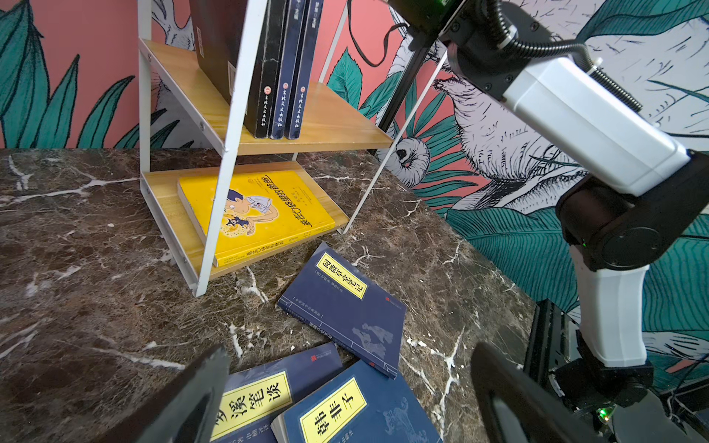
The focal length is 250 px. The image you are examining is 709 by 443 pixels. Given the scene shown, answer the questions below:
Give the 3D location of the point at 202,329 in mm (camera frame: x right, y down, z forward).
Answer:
(-169, 128, 292)

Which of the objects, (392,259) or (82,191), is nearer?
(82,191)

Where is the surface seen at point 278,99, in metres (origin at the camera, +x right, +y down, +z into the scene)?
(-0.060, -0.095, 0.219)

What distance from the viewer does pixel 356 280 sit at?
1.419 feet

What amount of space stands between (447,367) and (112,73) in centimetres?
67.9

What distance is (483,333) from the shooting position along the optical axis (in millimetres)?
496

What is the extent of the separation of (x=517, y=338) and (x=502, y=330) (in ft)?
0.12

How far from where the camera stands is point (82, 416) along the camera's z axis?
0.21 meters

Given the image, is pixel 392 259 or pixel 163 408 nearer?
pixel 163 408

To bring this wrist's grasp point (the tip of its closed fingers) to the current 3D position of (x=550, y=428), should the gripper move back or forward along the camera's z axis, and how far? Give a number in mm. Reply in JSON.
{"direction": "back", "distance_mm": 35}

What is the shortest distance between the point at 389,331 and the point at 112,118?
0.56 meters

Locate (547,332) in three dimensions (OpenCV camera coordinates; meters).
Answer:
(0.476, 0.263, 0.588)

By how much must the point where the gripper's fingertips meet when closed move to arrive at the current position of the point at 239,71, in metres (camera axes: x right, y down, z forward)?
(-0.073, -0.143, 0.078)

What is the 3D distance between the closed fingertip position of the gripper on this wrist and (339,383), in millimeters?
241

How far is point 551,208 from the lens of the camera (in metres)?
0.67

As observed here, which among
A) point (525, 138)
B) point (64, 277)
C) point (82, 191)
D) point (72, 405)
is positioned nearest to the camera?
point (72, 405)

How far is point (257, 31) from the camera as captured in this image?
0.534 ft

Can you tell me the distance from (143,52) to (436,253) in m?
0.64

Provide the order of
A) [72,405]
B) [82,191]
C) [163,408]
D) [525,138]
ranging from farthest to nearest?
[525,138], [82,191], [72,405], [163,408]

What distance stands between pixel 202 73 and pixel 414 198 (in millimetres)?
670

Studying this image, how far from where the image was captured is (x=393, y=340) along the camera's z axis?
0.38 metres

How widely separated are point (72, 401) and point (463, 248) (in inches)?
30.12

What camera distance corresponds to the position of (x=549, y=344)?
55.5cm

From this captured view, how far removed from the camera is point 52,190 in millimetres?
331

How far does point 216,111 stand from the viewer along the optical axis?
23.6cm

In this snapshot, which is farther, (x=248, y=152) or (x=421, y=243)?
(x=421, y=243)

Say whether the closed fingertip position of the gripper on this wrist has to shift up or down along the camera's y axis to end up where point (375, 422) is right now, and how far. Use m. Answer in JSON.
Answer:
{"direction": "down", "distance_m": 0.175}
